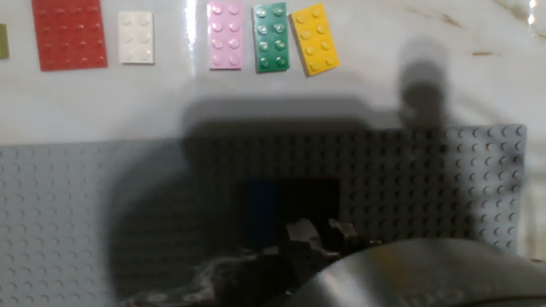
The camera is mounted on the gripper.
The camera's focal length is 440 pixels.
I need the pink brick at (225, 10) at the orange-yellow block at (309, 20). Do I move it left or right in the picture?
Right.
Is the pink brick at (225, 10) over 30 mm wide?
No.
Is the orange-yellow block at (309, 20) less broad than 30 mm?
Yes.
